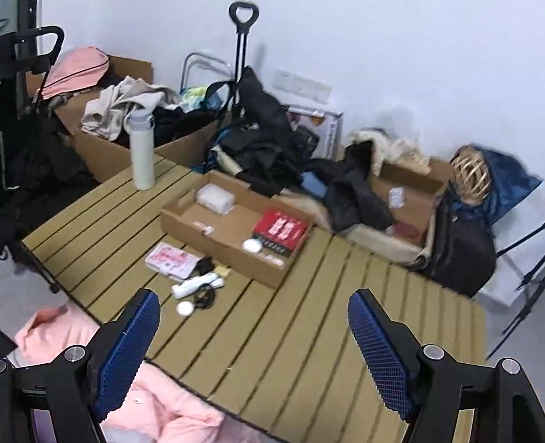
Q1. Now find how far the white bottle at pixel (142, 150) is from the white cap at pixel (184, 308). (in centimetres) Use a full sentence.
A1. The estimated distance from the white bottle at pixel (142, 150) to the white cap at pixel (184, 308) is 42cm.

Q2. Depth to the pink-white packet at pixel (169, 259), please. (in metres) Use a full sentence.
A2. In camera coordinates, the pink-white packet at pixel (169, 259) has a depth of 0.61m.

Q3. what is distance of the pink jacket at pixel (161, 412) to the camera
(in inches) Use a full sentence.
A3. The z-distance from the camera to the pink jacket at pixel (161, 412) is 15in.

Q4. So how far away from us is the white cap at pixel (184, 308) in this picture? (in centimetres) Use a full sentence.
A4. The depth of the white cap at pixel (184, 308) is 54cm.

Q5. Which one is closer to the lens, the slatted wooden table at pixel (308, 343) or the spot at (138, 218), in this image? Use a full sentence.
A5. In the comparison between the slatted wooden table at pixel (308, 343) and the spot at (138, 218), the closer to the camera is the slatted wooden table at pixel (308, 343).

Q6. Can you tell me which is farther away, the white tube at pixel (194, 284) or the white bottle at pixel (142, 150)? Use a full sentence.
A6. In terms of distance to the camera, between the white tube at pixel (194, 284) and the white bottle at pixel (142, 150) the larger belongs to the white bottle.

